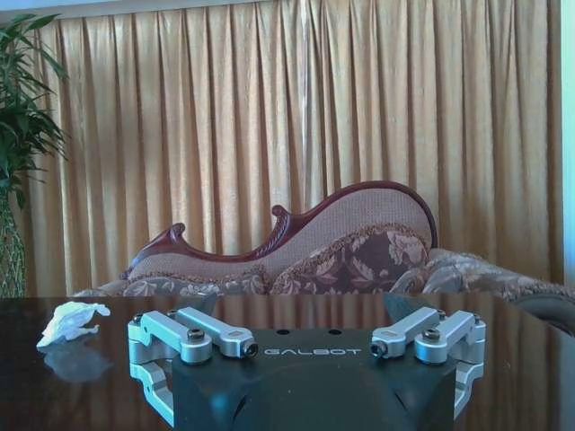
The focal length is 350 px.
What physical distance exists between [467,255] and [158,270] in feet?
4.871

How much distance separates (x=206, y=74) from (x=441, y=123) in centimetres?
163.3

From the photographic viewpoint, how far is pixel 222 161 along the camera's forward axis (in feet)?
7.968

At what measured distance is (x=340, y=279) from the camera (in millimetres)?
1563

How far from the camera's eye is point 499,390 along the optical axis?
0.344 meters

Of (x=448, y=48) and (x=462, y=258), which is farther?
(x=448, y=48)

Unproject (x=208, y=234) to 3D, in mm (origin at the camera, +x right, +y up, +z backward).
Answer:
(-528, -120, -2456)

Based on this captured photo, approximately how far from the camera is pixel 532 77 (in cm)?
226.8

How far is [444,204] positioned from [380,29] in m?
1.259

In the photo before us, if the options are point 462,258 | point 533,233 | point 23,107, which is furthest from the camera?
point 533,233

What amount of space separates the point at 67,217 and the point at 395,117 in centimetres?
242.7

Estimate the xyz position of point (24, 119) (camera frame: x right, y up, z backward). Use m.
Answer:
(-1.399, 0.527, -1.871)

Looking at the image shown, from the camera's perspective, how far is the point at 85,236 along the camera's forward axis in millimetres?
2554

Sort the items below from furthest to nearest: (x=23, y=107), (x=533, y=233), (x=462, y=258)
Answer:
(x=533, y=233) > (x=23, y=107) > (x=462, y=258)

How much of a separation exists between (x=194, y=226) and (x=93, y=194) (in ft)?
2.541

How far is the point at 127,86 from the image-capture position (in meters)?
2.468

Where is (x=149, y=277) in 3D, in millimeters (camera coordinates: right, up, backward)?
(-655, -288, -1699)

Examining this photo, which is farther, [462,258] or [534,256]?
[534,256]

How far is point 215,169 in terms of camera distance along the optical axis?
8.045 ft

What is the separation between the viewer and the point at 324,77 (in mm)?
2381

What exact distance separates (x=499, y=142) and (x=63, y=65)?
3.060 m

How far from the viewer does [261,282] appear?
1689 millimetres
